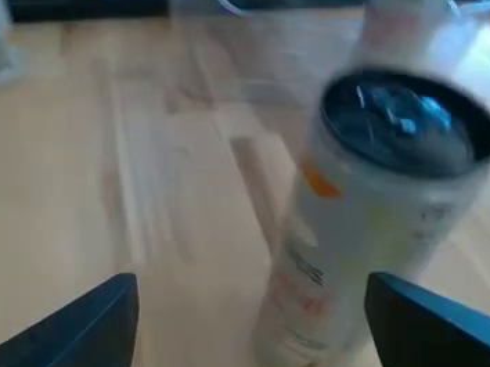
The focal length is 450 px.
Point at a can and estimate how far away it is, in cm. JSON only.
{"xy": [403, 146], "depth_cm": 12.8}
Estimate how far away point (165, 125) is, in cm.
37.4
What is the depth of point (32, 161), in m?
0.34
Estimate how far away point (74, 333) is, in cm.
7.3
